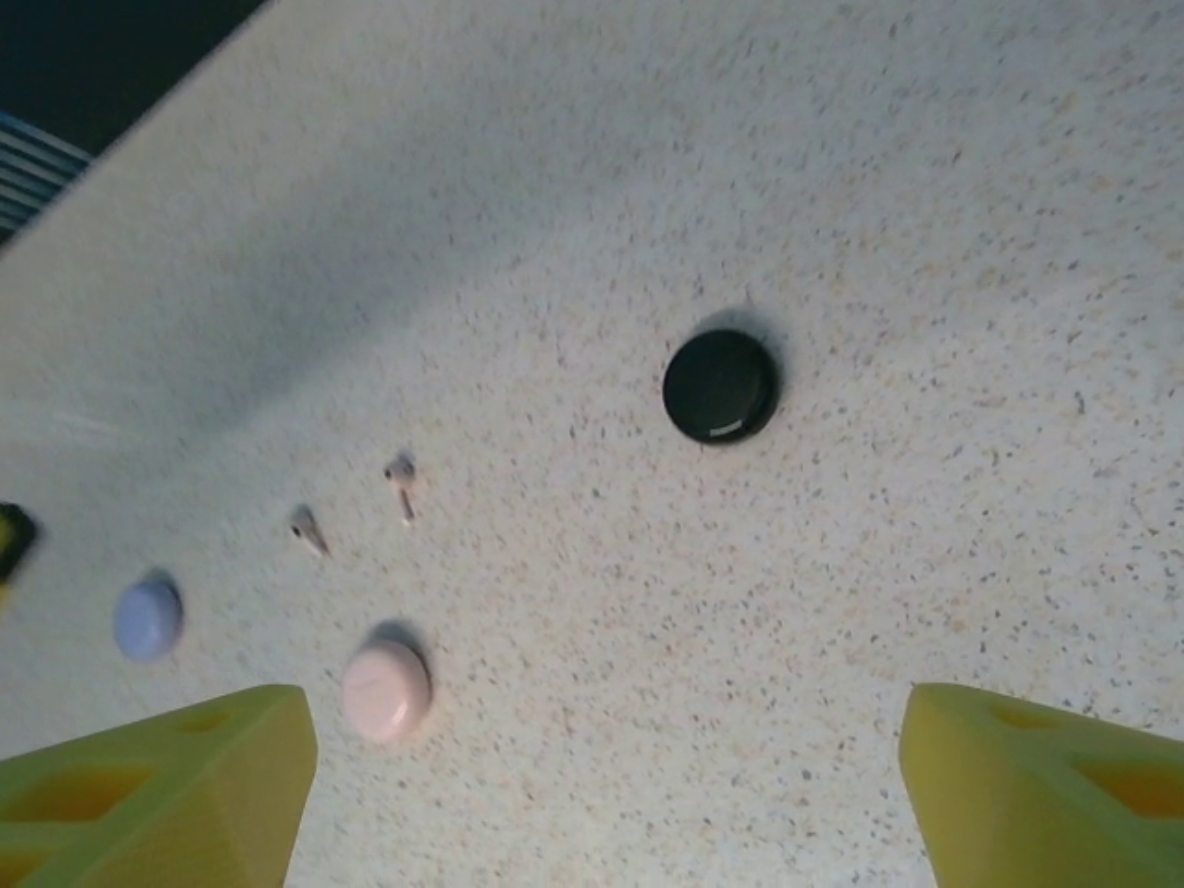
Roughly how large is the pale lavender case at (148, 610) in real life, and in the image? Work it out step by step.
Actual span ≈ 4.5 cm
Edges: (148, 583), (148, 657)
Span in pixels = 657 - 583 = 74 px
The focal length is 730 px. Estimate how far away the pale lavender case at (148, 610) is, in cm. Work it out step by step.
Depth = focal length × actual span / span in pixels = 730 × 4.5 / 74 = 44.4 cm
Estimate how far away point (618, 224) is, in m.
0.346
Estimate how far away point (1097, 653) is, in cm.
24.0
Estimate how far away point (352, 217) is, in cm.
43.1
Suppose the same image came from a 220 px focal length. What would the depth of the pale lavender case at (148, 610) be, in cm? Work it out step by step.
Depth = focal length × actual span / span in pixels = 220 × 4.5 / 74 = 13.4 cm
